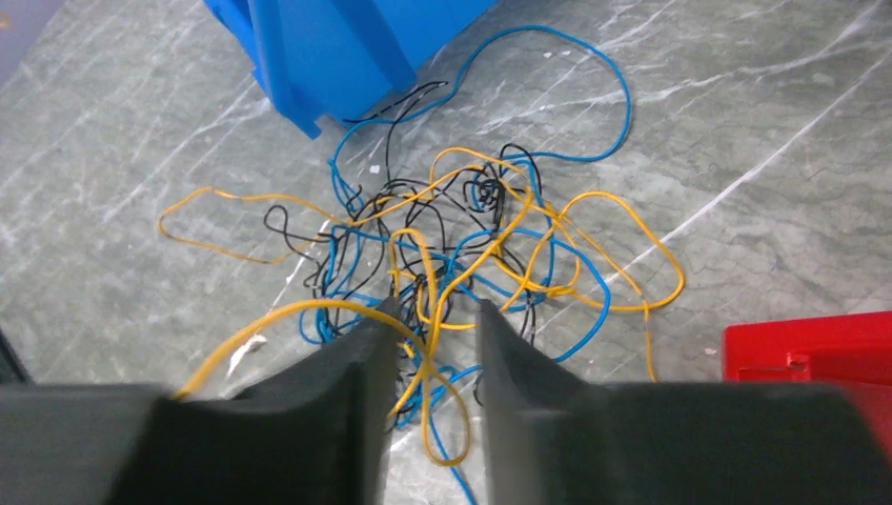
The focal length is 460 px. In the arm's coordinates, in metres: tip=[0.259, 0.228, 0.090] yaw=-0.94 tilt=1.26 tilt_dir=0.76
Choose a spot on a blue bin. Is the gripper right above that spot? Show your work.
Blue bin: at (339, 52)
Going straight down, the gripper lands at: (504, 346)
Offset right in the image ≈ -0.068 m
Offset up in the image ≈ 0.150 m
Image right, in the arm's axes = (cos(yaw), sin(yaw)) = (cos(-0.94), sin(-0.94)) = (0.590, -0.808)
Image up, in the arm's axes = (-sin(yaw), cos(yaw)) = (0.808, 0.590)
Move = offset right * image right + offset up * image up = -0.068 * (0.590, -0.808) + 0.150 * (0.808, 0.590) = (0.081, 0.143) m
Goal = tip + move = (0.259, 0.228) + (0.081, 0.143) = (0.340, 0.371) m
Length of the move = sqrt(0.081^2 + 0.143^2) = 0.164 m
Lined up (within 0.02 m)? 0.164 >= 0.02, so no
